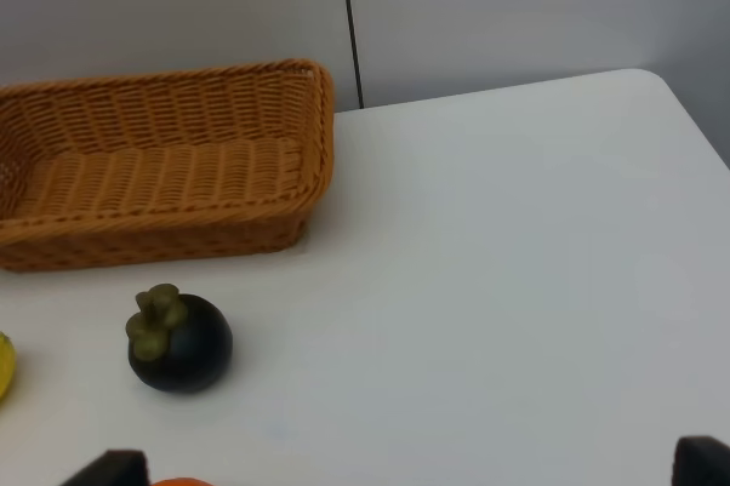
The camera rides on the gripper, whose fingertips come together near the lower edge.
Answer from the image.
Does the mangosteen lie on the left-hand or right-hand side of the gripper? Answer: left
What is the forward (approach-axis) distance from the jaw tips to the mangosteen? No need to be exact. Answer: 12 inches
